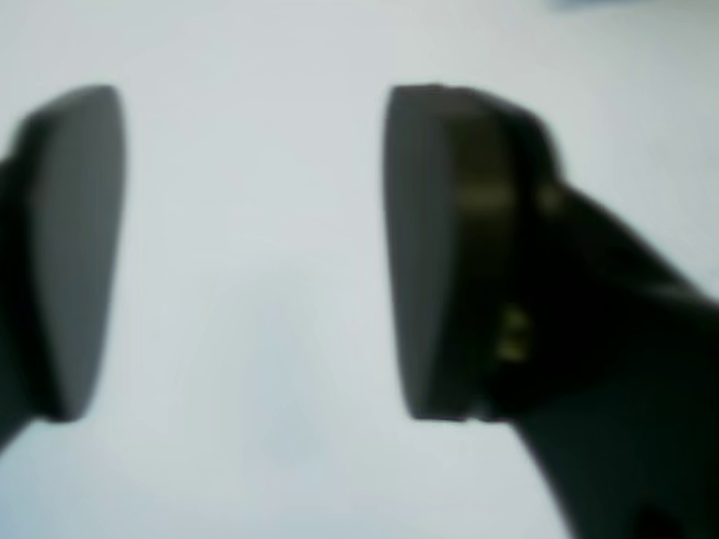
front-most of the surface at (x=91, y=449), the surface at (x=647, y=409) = surface at (x=647, y=409)
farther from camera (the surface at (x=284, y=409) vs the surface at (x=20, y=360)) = surface at (x=284, y=409)
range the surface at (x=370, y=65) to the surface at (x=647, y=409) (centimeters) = 14.4
